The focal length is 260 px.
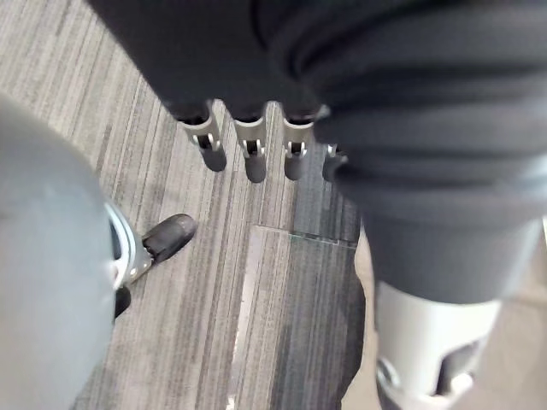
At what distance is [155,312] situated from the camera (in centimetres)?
48.6

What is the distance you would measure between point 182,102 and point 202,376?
1.817 ft

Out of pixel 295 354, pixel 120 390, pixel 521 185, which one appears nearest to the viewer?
pixel 521 185

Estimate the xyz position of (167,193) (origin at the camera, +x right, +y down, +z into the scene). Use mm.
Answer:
(-226, -43, 513)

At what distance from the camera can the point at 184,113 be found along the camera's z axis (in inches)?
4.16

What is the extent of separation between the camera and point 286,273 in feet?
1.90

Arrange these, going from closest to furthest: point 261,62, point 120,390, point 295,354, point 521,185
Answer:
1. point 521,185
2. point 261,62
3. point 120,390
4. point 295,354

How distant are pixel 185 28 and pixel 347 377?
69.5 cm

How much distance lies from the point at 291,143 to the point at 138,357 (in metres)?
0.52

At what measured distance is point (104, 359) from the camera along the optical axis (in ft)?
1.49

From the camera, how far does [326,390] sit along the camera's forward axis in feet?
1.87

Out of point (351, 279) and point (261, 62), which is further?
point (351, 279)

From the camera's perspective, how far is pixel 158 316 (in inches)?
19.19

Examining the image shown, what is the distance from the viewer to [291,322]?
56.6 cm

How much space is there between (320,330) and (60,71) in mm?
739

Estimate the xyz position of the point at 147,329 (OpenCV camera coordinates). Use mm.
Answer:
(-249, 213, 480)

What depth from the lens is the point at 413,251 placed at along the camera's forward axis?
5.1cm

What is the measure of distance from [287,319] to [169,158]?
0.42 m

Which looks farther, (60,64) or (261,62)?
(60,64)

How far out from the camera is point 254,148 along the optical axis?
154 mm

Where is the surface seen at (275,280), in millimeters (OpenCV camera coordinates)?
(-12, 145, 567)

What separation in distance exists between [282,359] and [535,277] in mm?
462

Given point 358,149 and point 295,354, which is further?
point 295,354
